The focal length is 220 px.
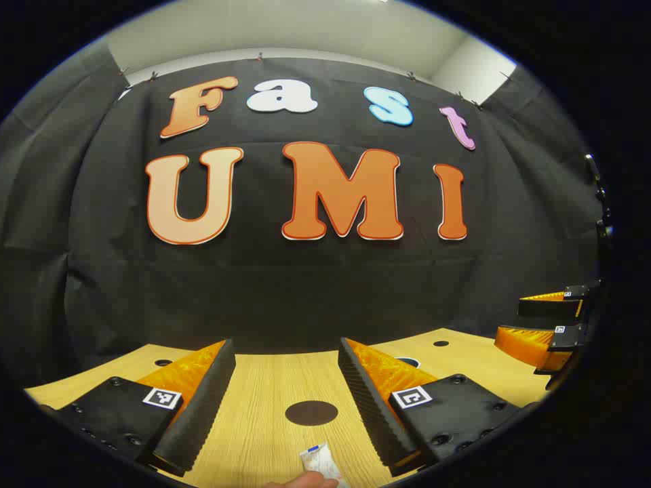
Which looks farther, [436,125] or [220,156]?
[436,125]

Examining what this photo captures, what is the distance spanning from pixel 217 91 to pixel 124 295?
0.864m

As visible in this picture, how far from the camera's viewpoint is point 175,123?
19.16 inches

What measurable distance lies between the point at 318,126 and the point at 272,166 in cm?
22.3

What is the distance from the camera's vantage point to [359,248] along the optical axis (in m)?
0.615

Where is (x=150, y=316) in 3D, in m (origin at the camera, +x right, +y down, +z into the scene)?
(-0.520, 0.255, 0.464)

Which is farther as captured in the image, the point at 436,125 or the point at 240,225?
the point at 436,125

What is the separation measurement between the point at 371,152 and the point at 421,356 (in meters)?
0.693

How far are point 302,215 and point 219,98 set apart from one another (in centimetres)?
56.7

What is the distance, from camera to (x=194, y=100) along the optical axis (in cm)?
50.2

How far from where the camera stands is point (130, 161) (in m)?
0.447

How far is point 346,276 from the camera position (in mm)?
605

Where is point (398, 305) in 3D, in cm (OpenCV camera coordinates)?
(24.2, 21.8, 65.0)

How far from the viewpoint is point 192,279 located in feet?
1.652

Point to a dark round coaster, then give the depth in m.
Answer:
(311, 411), 0.255 m

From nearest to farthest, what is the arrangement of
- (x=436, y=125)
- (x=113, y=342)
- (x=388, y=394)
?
(x=388, y=394), (x=113, y=342), (x=436, y=125)

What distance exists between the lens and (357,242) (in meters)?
0.614

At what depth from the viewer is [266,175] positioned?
554mm

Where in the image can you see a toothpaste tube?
[321,461]
